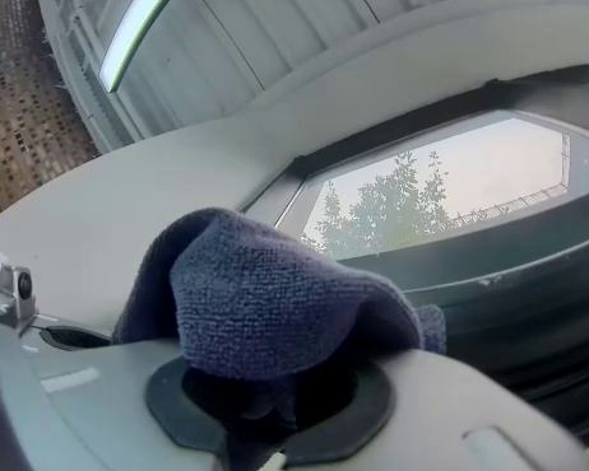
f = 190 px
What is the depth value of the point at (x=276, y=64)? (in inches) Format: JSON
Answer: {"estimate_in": 33.3}
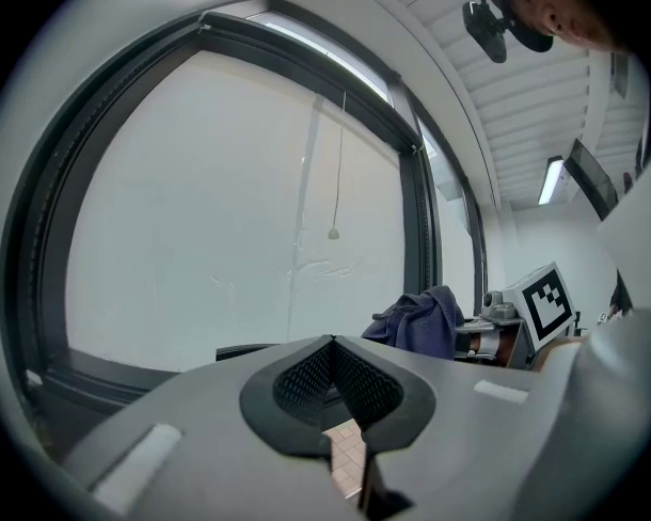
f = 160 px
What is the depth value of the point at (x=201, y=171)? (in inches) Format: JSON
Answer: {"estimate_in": 8.2}
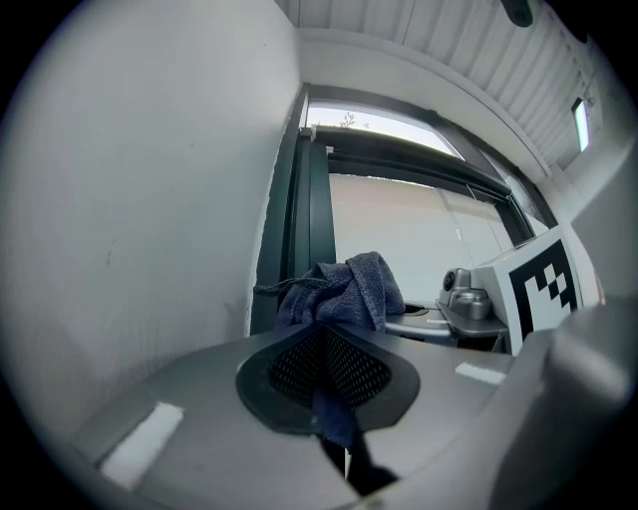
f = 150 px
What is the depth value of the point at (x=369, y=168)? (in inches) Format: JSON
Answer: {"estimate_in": 13.3}
